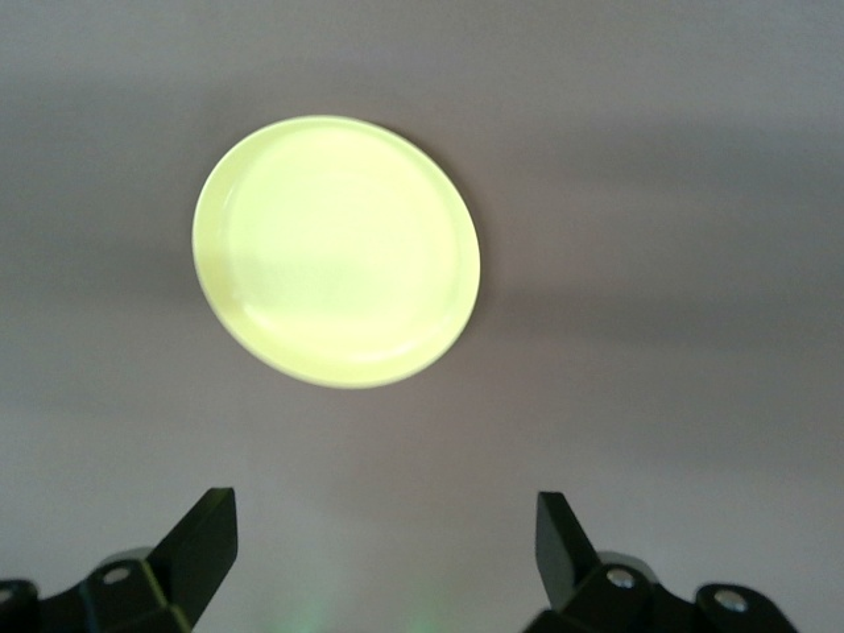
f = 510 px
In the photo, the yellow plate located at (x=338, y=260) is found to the left of the gripper.
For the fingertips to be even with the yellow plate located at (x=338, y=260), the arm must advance 19cm.
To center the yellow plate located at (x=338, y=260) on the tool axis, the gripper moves 5cm to the left and 8cm up.
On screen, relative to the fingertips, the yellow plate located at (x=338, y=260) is higher.
